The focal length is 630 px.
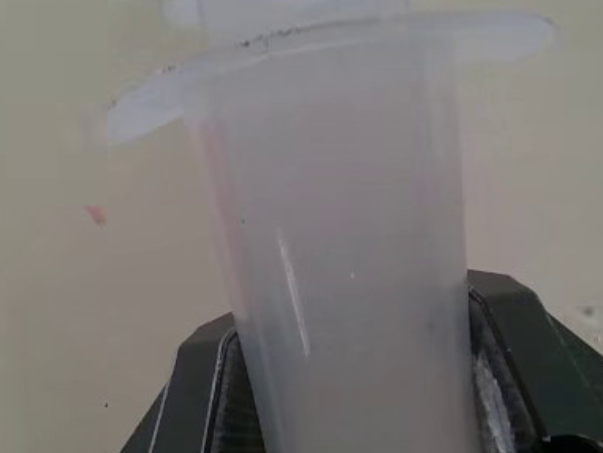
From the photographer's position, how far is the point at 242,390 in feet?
0.25

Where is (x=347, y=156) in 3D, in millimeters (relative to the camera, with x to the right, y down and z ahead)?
(5, -8, 73)

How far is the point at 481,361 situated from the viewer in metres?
0.07

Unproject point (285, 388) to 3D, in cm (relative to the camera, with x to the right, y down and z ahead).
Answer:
(-0.2, 2.0, 7.6)

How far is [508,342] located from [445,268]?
0.01 metres

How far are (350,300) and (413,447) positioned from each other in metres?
0.02

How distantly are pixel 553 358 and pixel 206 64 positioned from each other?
0.05m

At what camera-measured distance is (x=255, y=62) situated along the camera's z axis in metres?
0.07

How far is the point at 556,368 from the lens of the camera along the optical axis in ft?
0.21

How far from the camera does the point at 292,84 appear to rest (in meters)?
0.07

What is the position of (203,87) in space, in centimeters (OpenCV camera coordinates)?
(-1.1, -1.6, 7.4)

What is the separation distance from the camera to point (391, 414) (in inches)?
2.98

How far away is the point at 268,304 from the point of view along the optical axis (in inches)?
2.96

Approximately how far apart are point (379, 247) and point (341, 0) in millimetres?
29

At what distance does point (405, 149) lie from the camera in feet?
0.24

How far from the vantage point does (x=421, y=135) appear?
0.07 metres

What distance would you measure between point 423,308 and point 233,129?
3.1cm
